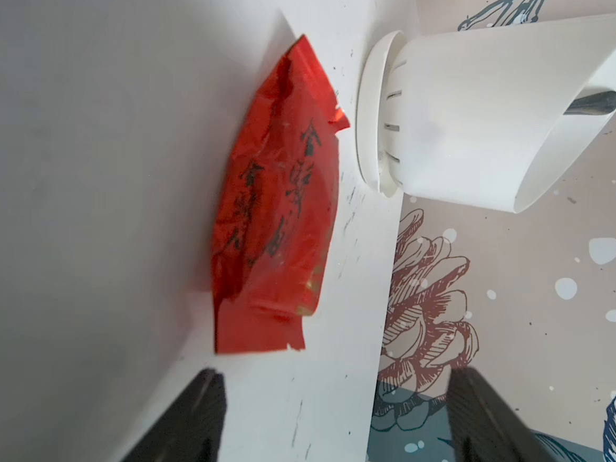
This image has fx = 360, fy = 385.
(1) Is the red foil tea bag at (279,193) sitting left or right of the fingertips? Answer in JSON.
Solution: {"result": "left"}
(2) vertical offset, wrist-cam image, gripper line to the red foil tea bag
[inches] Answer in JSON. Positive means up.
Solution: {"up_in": 1.3}
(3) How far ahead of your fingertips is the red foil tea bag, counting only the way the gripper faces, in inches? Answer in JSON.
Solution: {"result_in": 1.4}
